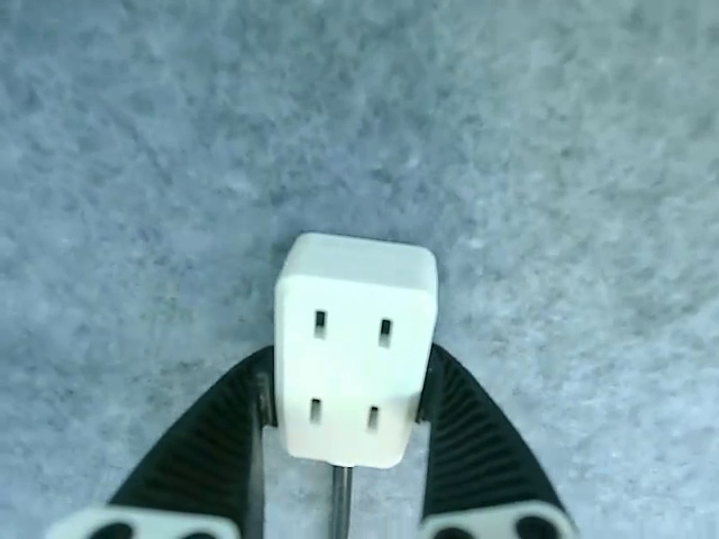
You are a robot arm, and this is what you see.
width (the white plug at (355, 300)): 3.0 centimetres
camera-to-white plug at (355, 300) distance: 9.1 centimetres
